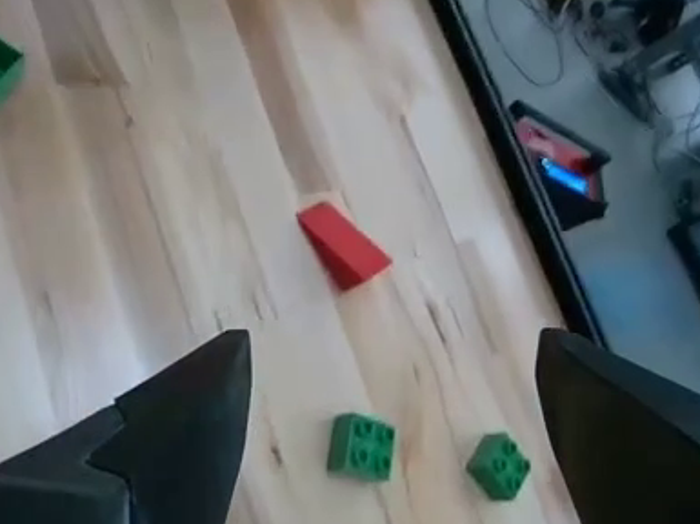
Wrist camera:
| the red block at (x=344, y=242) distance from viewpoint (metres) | 0.388 |
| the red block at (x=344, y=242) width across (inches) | 1.3 |
